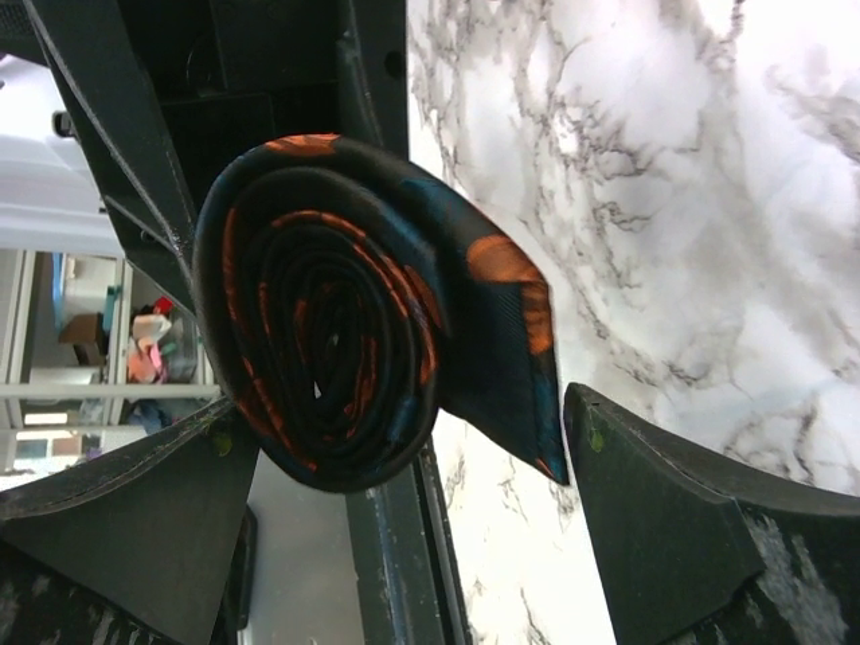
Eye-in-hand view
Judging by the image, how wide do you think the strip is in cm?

roughly 8.4 cm

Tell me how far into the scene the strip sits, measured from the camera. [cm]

roughly 14.6 cm

